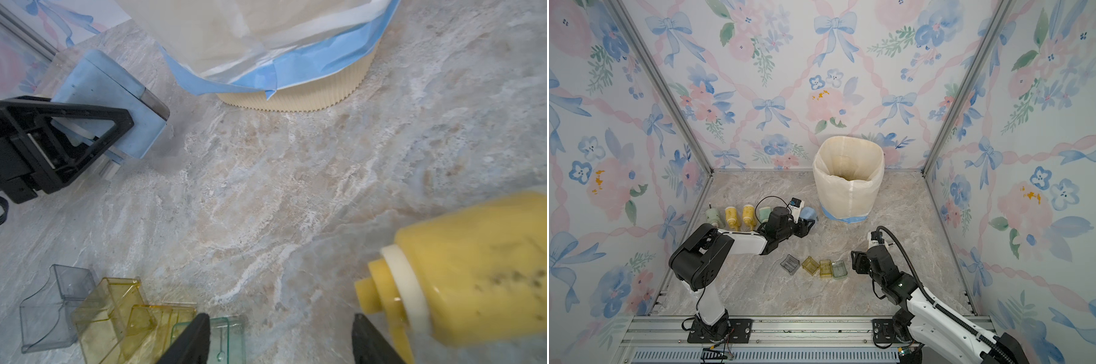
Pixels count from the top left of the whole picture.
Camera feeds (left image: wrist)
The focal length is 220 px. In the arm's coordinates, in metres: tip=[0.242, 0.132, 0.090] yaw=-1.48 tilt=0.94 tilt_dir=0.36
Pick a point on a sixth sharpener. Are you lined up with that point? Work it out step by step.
Sixth sharpener: at (496, 275)
Spot straight below the gripper: (322, 319)
Error right in the picture ≈ 0.077 m
Error up in the picture ≈ 0.016 m
Picture right, in the arm's axes = (cos(yaw), sin(yaw)) = (cos(-1.48), sin(-1.48)) = (0.091, -0.996)
Picture up, in the arm's axes = (-sin(yaw), cos(yaw)) = (0.996, 0.091)
Move = error right × picture right + error up × picture up = 0.077 × (0.091, -0.996) + 0.016 × (0.996, 0.091) = (0.023, -0.075) m
New position = tip + move = (0.242, 0.132) + (0.023, -0.075) = (0.265, 0.057) m
Distance to move = √(0.023² + (-0.075)²) = 0.078 m
Lined up (within 0.02 m)? 0.078 ≥ 0.02, so no
